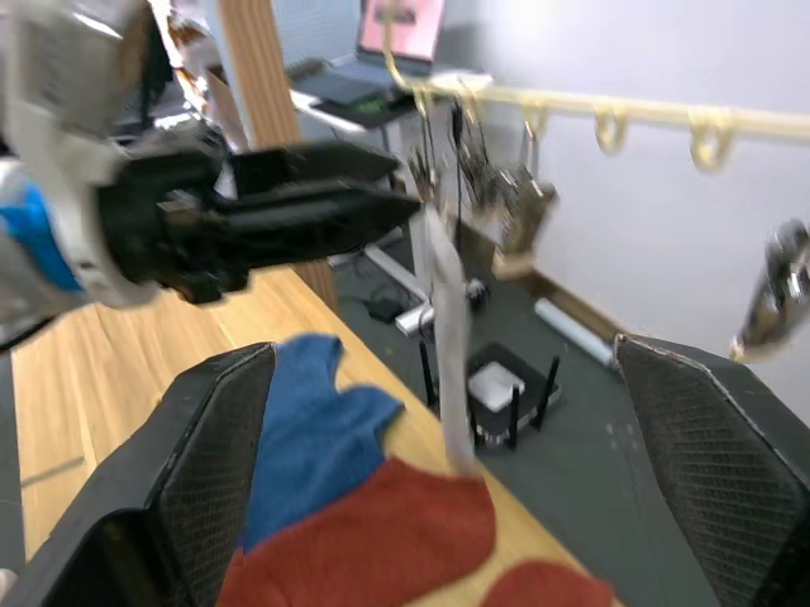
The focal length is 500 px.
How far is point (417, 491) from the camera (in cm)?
34.1
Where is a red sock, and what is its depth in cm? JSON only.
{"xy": [533, 584], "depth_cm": 28.8}
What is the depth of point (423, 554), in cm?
31.1
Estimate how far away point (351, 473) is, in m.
0.356
